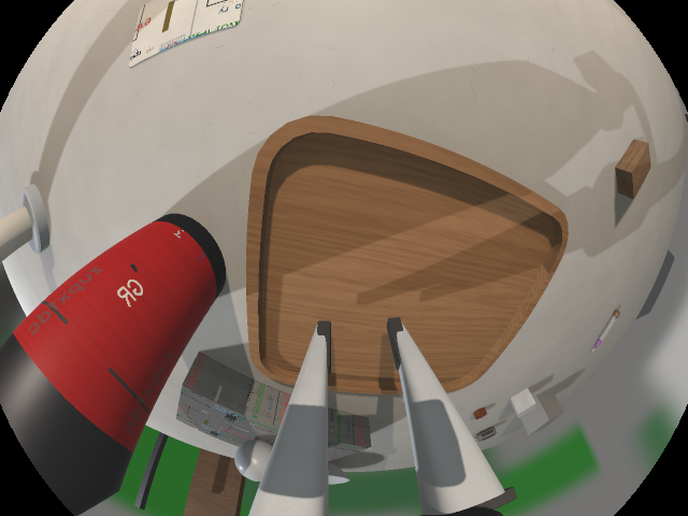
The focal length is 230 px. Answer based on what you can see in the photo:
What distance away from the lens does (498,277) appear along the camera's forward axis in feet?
0.45

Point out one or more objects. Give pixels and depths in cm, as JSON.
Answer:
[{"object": "cube", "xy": [542, 412], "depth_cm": 23.6}, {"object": "screwdriver", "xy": [486, 433], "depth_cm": 29.6}, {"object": "tray", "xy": [389, 254], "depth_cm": 12.9}, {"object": "box", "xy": [254, 410], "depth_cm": 16.5}, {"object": "bulb", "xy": [253, 458], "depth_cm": 15.3}, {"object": "nut", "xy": [479, 413], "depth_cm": 24.1}]

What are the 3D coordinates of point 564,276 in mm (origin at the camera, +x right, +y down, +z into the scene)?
(204, 17, 145)

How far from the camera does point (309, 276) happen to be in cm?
13.5

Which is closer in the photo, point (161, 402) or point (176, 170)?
point (176, 170)

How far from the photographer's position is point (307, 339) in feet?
0.52

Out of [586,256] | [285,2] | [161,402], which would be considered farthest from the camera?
[161,402]

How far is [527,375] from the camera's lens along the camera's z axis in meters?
0.22

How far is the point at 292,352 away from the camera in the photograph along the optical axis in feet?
0.54

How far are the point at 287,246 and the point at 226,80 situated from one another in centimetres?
10.0

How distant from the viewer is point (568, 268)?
0.463ft

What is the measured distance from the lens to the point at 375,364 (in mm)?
174

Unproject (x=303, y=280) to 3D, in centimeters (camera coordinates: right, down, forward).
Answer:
(-2.4, 1.3, 13.6)

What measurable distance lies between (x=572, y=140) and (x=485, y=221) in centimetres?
10.5

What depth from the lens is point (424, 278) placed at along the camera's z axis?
13.7cm

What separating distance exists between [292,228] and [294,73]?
82mm

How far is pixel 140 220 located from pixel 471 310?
0.810 feet

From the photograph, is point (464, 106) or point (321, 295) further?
point (321, 295)
